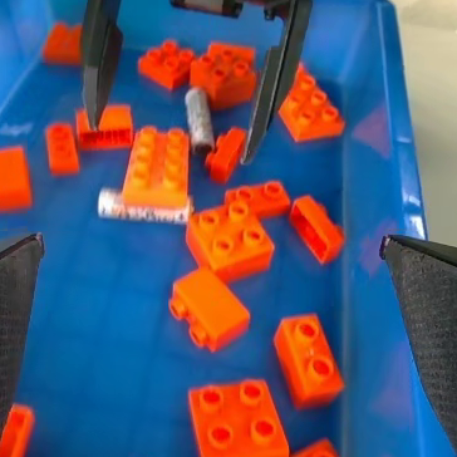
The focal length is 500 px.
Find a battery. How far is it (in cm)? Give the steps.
Position in the image: (111, 201)
Opposite edges: (98, 202), (193, 211)
Apparent size = √((193 - 98)² + (211 - 202)²) = 95 px
Actual size ≈ 4.6 cm
Depth = focal length · actual size / apparent size = 500 · 4.6 / 95 = 24.2 cm
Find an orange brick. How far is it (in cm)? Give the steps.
Position in the image: (239, 431)
Opposite edges: (196, 435), (278, 419)
Apparent size = √((278 - 196)² + (435 - 419)²) = 84 px
Actual size ≈ 3.0 cm
Depth = focal length · actual size / apparent size = 500 · 3.0 / 84 = 17.9 cm
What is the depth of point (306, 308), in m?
0.218
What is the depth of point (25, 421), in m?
0.172
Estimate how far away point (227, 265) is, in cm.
21.4
